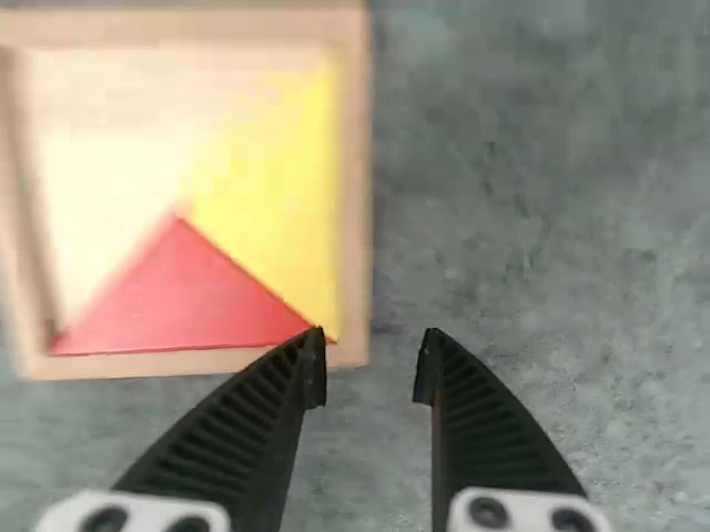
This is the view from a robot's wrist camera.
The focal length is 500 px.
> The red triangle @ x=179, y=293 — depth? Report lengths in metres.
About 0.177m.
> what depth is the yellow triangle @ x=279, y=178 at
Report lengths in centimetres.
About 16.8cm.
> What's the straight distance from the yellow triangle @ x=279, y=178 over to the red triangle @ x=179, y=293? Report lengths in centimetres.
About 5.4cm.
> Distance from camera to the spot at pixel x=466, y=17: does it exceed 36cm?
No.
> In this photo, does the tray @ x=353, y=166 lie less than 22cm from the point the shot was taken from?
Yes.
